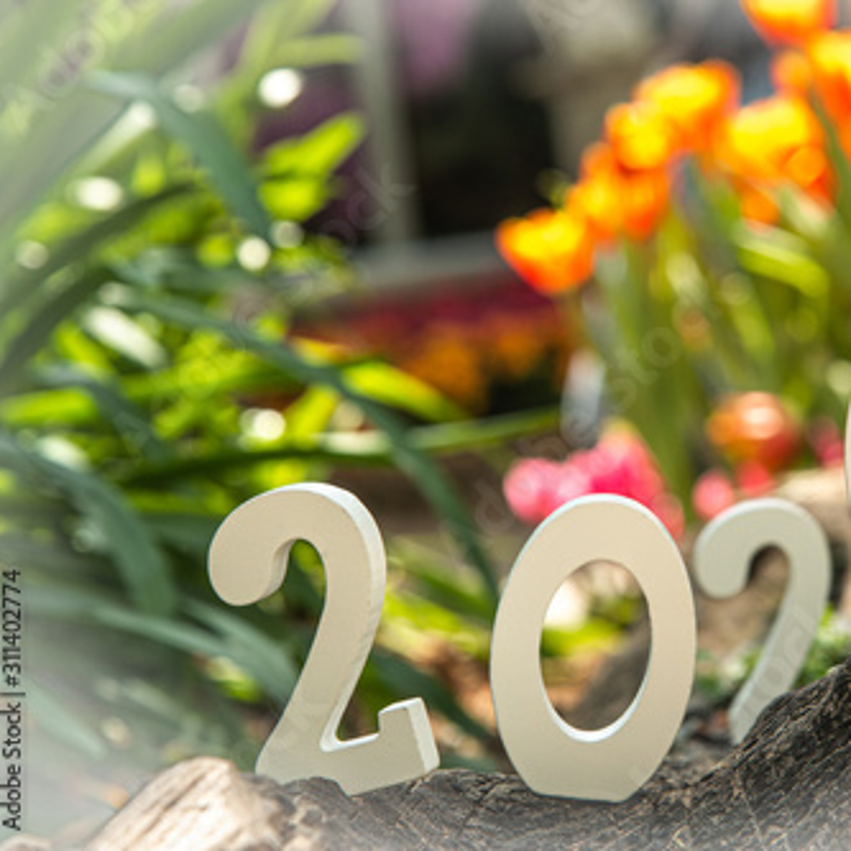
> how far away is the pink flower located at (591, 476) from the camera in this shot
A) 201.1 centimetres
B) 92.7 centimetres
B
> Where along the depth axis is the green leaf located at (366, 405), counting from the camera?
A) 78.1 centimetres
B) 274.9 centimetres
C) 146.5 centimetres
A
> For this image, determine the depth of the spot at pixel (8, 522).
A) 160.7 centimetres
B) 75.2 centimetres
B
> Tell me how far it is between the spot at pixel (24, 502) and the spot at pixel (813, 558).
A) 66.1 centimetres
B) 127.7 centimetres
C) 34.2 centimetres
C
> ok so the spot at pixel (813, 558) and the spot at pixel (24, 502), which one is further away from the camera in this shot
A) the spot at pixel (813, 558)
B) the spot at pixel (24, 502)
B
